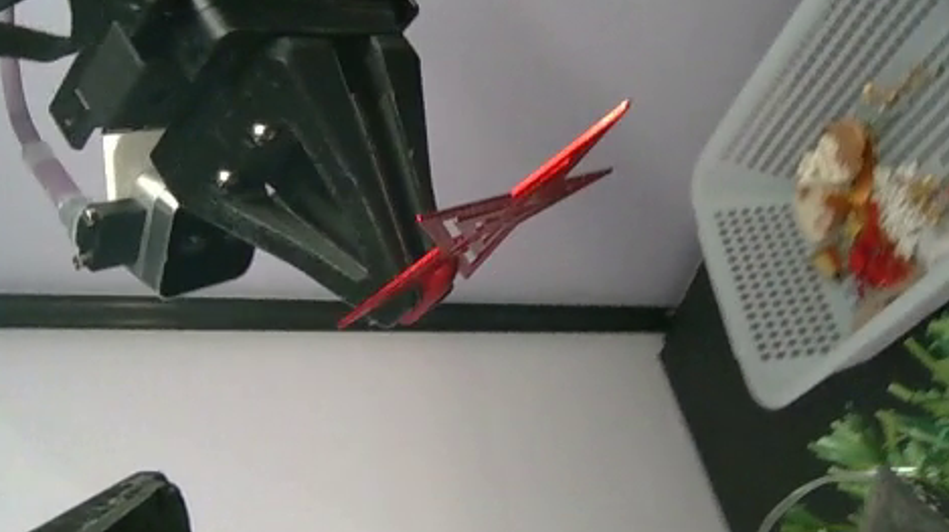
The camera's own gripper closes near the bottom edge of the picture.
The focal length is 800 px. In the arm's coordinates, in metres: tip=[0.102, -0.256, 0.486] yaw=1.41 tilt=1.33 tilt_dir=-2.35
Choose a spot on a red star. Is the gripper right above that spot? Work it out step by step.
Red star: pixel (468, 233)
Where the gripper would land: right of the picture
Offset right in the picture: about -0.105 m
Offset up in the picture: about 0.051 m
Picture right, in the arm's axes = (cos(yaw), sin(yaw)) = (cos(1.41), sin(1.41)) = (0.160, 0.987)
Picture up, in the arm's axes = (-sin(yaw), cos(yaw)) = (-0.987, 0.160)
Move = offset right * picture right + offset up * picture up = -0.105 * (0.160, 0.987) + 0.051 * (-0.987, 0.160) = (-0.067, -0.095) m
Target = tip + move = (0.102, -0.256) + (-0.067, -0.095) = (0.035, -0.351) m
Length of the move = sqrt((-0.067)^2 + (-0.095)^2) = 0.116 m
Lined up (within 0.02 m)? 0.116 >= 0.02, so no
